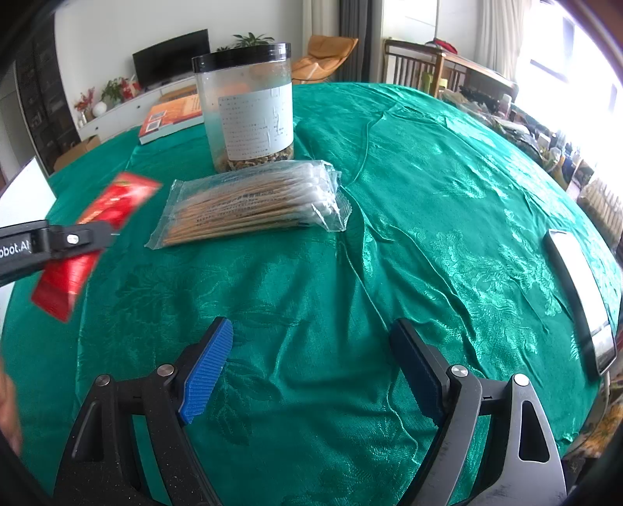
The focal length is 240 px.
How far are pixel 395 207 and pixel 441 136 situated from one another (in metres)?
0.219

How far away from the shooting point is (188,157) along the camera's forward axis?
0.809 feet

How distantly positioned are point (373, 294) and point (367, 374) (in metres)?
0.047

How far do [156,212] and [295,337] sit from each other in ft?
0.553

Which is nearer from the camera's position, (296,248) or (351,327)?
(351,327)

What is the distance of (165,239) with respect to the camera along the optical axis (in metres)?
0.164

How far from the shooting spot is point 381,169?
0.219 meters

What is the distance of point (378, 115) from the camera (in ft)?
1.071

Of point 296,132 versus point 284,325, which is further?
point 296,132

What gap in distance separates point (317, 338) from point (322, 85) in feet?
1.870

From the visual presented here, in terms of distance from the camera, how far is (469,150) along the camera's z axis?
10.42 inches

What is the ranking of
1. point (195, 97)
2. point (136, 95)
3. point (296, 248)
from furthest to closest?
point (136, 95)
point (195, 97)
point (296, 248)

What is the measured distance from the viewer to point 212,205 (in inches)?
6.61

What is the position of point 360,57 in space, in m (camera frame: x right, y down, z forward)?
(0.529, -2.015, 1.758)

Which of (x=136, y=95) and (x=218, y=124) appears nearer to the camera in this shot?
(x=218, y=124)

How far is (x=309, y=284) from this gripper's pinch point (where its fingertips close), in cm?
2.4

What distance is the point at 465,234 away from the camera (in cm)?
16.5

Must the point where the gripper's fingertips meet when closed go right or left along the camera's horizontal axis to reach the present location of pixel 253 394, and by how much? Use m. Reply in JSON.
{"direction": "left", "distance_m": 0.028}

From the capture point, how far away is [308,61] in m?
1.328

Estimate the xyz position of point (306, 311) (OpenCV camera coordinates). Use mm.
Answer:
(-1, 29, 130)

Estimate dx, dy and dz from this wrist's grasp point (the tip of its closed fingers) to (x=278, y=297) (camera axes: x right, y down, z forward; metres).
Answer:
(-0.018, -0.014, 0.006)

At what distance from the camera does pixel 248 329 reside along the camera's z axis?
0.123m

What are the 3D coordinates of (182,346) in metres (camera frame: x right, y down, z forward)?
(-0.071, 0.050, 0.115)

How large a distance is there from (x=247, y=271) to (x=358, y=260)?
7.0cm

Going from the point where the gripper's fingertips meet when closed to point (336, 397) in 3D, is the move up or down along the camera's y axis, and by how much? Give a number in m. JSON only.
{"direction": "down", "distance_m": 0.030}

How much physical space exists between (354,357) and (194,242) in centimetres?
13.2

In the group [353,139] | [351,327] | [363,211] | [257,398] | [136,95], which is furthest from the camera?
[136,95]
